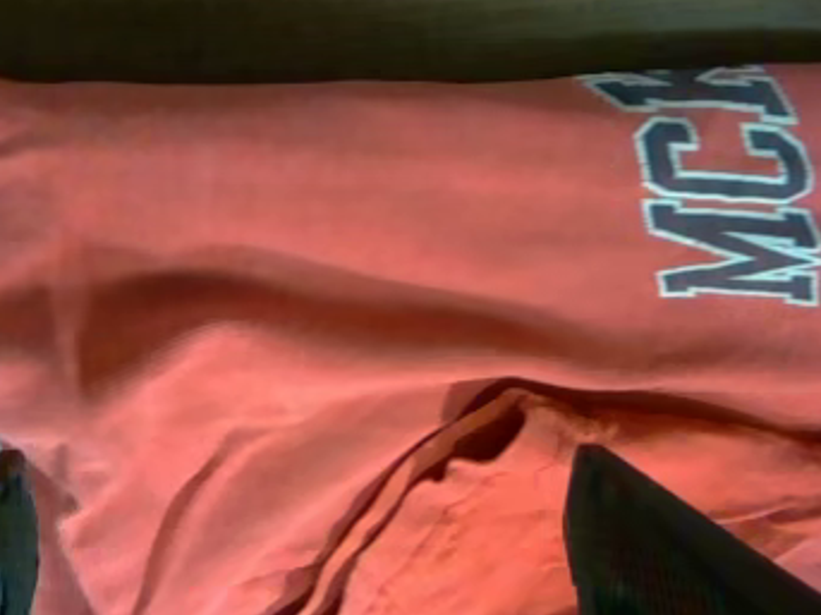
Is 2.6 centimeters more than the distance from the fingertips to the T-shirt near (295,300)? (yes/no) no
